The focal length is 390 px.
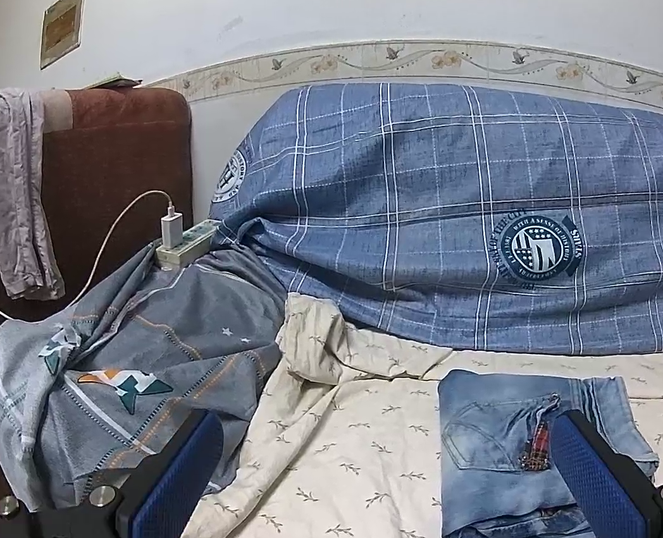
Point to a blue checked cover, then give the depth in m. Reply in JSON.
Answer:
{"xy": [513, 221], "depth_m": 0.575}

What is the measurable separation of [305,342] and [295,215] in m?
0.249

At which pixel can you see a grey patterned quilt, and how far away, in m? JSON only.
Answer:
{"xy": [133, 360], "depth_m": 0.398}

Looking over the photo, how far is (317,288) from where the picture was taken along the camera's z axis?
2.043 feet

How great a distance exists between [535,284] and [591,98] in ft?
1.786

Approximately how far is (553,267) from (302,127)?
1.628 feet

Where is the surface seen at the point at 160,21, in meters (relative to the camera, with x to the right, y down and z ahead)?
(-0.564, -0.782, 0.955)

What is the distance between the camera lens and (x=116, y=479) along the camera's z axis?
274mm

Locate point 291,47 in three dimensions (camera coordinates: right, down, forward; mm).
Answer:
(-120, -571, 884)

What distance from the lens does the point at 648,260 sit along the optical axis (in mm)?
478

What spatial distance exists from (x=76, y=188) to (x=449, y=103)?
2.413 ft

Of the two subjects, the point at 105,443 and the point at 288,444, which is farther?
the point at 288,444

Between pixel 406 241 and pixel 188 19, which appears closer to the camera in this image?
pixel 406 241

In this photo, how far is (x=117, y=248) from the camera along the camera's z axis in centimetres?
78.5

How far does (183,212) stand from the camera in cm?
104.5

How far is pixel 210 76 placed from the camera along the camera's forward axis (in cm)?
96.9

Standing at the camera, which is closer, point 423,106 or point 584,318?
point 584,318

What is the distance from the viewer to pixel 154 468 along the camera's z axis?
0.262 ft

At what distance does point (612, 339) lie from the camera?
1.589 feet
